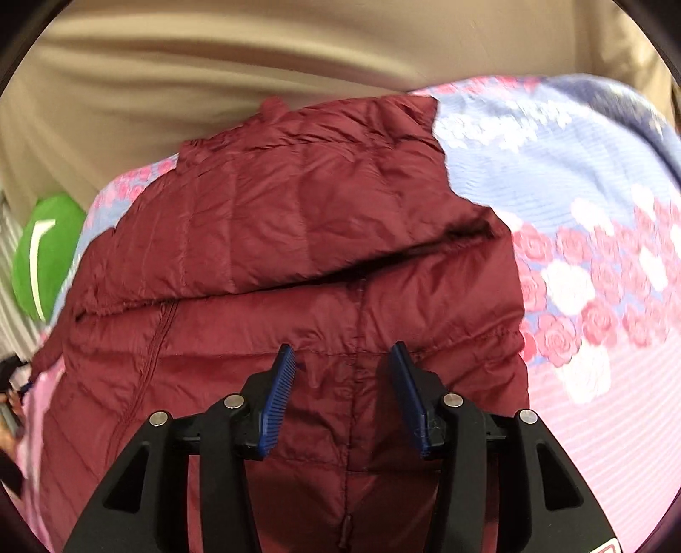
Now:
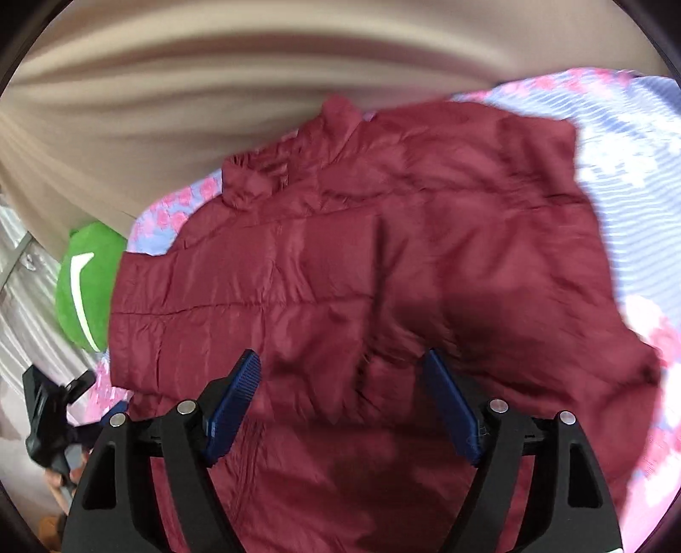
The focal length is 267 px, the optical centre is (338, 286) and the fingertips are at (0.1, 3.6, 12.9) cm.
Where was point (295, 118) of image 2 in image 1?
[240, 114]
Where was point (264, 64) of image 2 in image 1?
[227, 68]
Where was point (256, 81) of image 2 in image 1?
[220, 80]
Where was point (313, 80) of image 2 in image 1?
[259, 84]
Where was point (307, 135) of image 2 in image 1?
[248, 124]
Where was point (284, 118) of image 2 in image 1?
[233, 112]
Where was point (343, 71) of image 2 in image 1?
[281, 79]
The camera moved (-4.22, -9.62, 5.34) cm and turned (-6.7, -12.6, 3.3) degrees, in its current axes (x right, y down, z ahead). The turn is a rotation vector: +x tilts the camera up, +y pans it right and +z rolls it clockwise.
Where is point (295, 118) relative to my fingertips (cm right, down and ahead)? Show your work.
Match in image 1: (240, 114)
Lens distortion: too large to triangulate
Depth by eye ≈ 25.1 cm
Right of the camera ≈ -4.8 cm
Down from the camera ≈ -18.8 cm
Offset = (right, down, depth) - fingertips = (-4.8, -18.8, 25.1) - (0.1, 3.6, 12.9) = (-4.9, -22.4, 12.2) cm
Between the fingers? no
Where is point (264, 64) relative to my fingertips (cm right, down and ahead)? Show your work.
Match in image 1: (227, 68)
Lens distortion: too large to triangulate
Depth by eye ≈ 17.9 cm
Right of the camera ≈ -7.1 cm
Down from the camera ≈ -21.2 cm
Offset = (right, down, depth) - fingertips = (-7.1, -21.2, 17.9) - (0.1, 3.6, 12.9) = (-7.2, -24.8, 5.0) cm
Between the fingers? no
